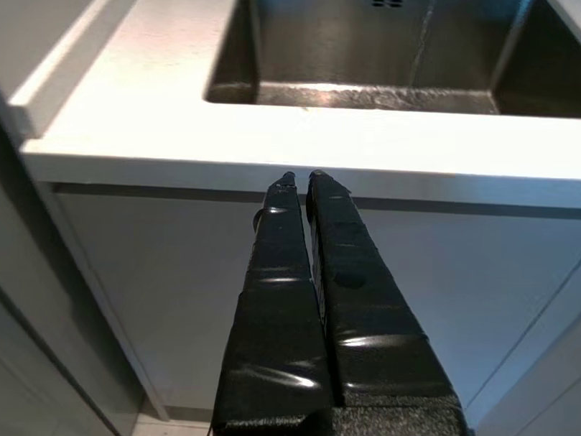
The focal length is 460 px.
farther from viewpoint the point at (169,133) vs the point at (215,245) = point at (215,245)
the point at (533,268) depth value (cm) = 56.6
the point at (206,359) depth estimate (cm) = 81.1
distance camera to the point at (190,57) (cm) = 58.0
